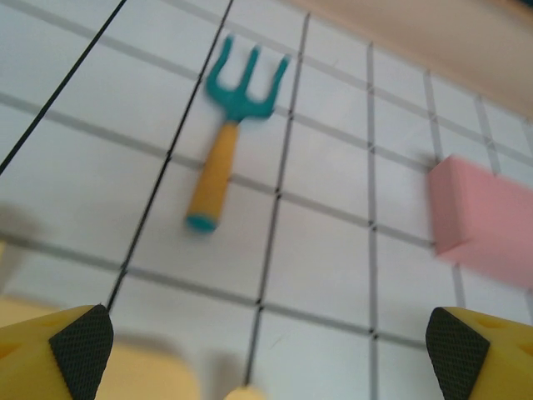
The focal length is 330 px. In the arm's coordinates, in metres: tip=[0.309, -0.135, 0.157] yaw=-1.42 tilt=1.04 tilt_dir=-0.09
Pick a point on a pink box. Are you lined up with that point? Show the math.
Pink box: at (481, 212)
Spot straight below the gripper: (182, 361)
Error right in the picture: about 0.265 m
Error up in the picture: about 0.137 m
Picture right, in the arm's axes = (cos(yaw), sin(yaw)) = (cos(-1.42), sin(-1.42)) = (0.150, -0.989)
Picture up, in the arm's axes = (-sin(yaw), cos(yaw)) = (0.989, 0.150)
Move = error right * picture right + error up * picture up = 0.265 * (0.150, -0.989) + 0.137 * (0.989, 0.150) = (0.175, -0.242) m
Goal = tip + move = (0.309, -0.135) + (0.175, -0.242) = (0.484, -0.377) m
Length of the move = sqrt(0.175^2 + (-0.242)^2) = 0.299 m
Lined up (within 0.02 m)? 0.299 >= 0.02, so no
